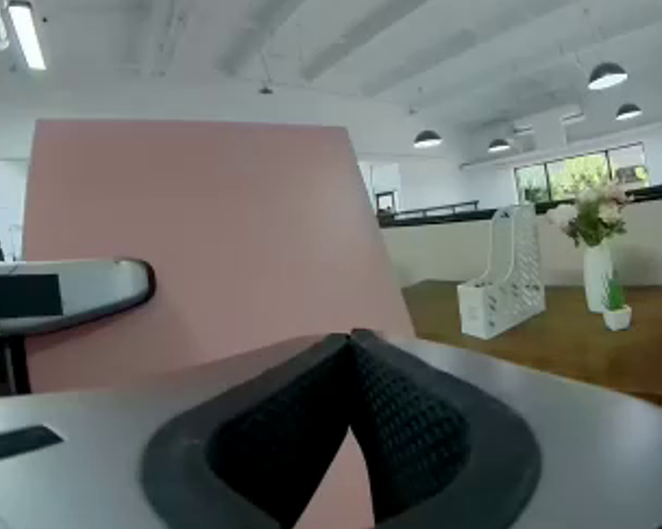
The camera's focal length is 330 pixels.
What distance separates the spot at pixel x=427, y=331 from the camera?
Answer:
0.92 m.
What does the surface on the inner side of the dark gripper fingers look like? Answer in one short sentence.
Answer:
It has a bumpy, grid-like texture.
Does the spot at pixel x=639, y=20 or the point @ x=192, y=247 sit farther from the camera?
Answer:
The spot at pixel x=639, y=20.
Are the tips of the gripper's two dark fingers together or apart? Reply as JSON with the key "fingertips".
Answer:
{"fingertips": "together"}
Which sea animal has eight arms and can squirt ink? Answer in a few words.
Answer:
an octopus
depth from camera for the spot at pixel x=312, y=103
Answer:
4.94 m.
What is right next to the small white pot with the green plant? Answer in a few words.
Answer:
a white vase of flowers
